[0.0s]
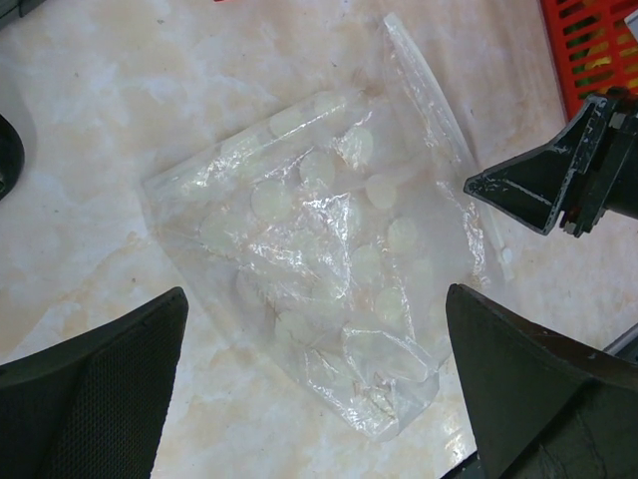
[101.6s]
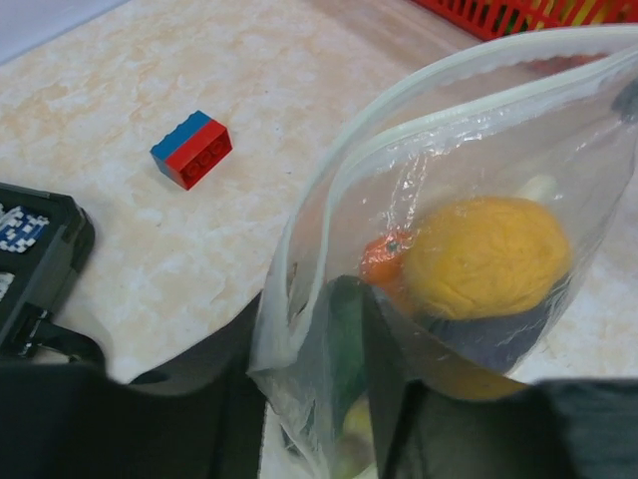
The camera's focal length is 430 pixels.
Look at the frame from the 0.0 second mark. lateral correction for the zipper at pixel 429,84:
Right by 99 mm.
